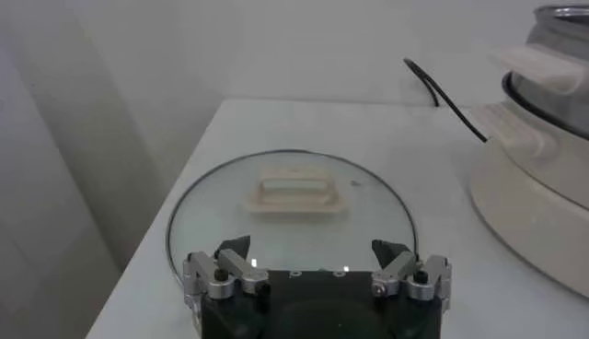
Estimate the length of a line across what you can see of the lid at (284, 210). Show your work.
Real size ≈ 28.2 cm
Endpoints: (173, 211), (405, 209)
Size in pixels = √((405 - 173)² + (211 - 209)²) = 232 px
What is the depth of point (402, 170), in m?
0.451
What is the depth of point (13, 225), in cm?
48.4
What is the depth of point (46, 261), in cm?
54.7
